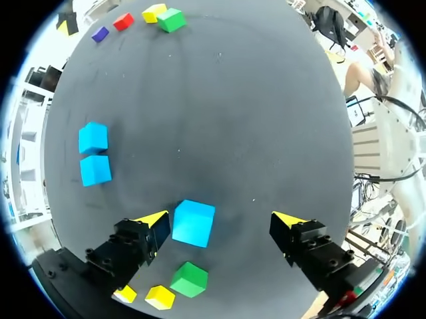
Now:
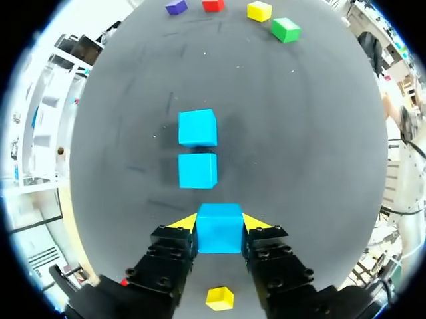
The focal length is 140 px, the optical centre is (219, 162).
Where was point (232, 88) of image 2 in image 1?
[118, 96]
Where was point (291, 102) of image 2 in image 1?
[164, 87]
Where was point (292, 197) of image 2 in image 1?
[174, 185]
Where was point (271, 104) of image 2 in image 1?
[144, 97]
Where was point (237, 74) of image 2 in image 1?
[123, 82]
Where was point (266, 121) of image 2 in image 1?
[139, 114]
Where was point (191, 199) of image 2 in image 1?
[102, 197]
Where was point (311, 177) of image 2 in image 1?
[193, 158]
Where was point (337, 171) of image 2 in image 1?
[238, 143]
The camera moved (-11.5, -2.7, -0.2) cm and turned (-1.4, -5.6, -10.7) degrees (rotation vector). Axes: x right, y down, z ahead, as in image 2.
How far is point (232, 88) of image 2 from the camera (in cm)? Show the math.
In image 1: (118, 96)
Lens distortion: too large to triangulate
Depth ≈ 14.4 cm
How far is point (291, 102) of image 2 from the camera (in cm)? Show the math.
In image 1: (164, 87)
Lens distortion: too large to triangulate
Depth ≈ 13.6 cm
